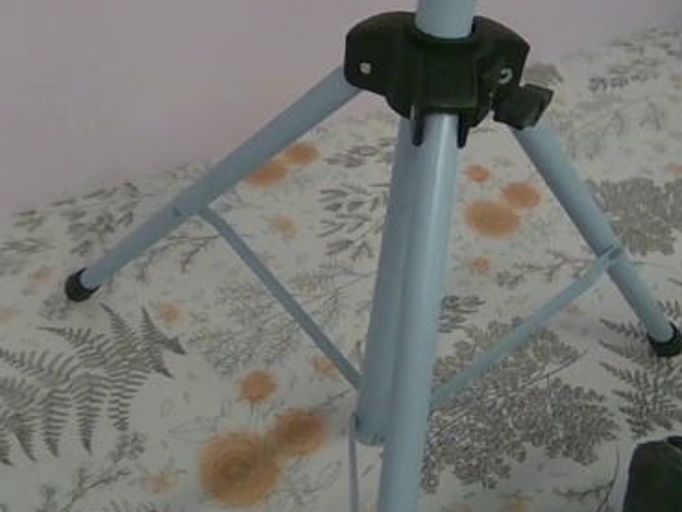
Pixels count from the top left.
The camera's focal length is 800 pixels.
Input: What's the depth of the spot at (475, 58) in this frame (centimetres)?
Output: 26.4cm.
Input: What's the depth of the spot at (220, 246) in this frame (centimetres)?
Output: 56.7cm.
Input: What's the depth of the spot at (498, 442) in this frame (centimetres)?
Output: 47.4cm.
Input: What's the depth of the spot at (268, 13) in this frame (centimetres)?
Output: 58.1cm.
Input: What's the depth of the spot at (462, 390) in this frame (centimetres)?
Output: 49.6cm.
